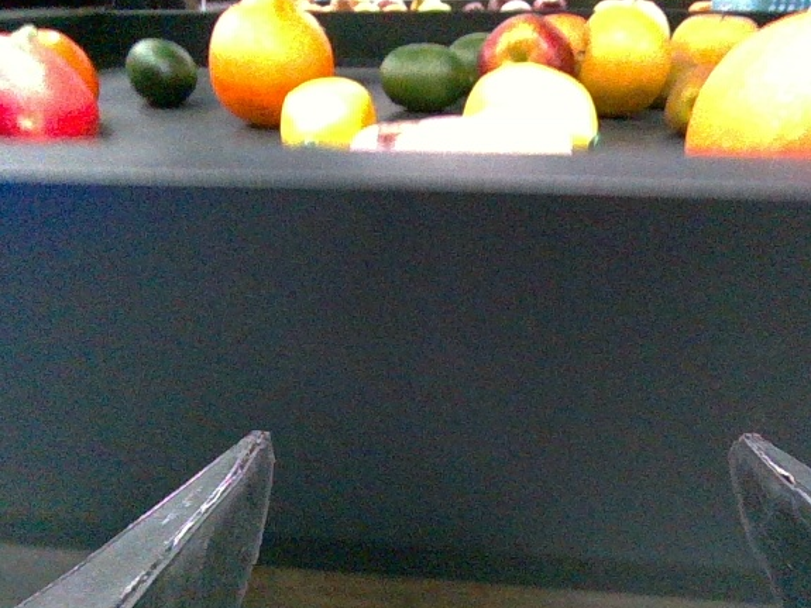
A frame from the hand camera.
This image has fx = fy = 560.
gripper move toward the large orange located at (271, 47): 15.1 centimetres left, then 4.2 centimetres up, then 41.3 centimetres forward
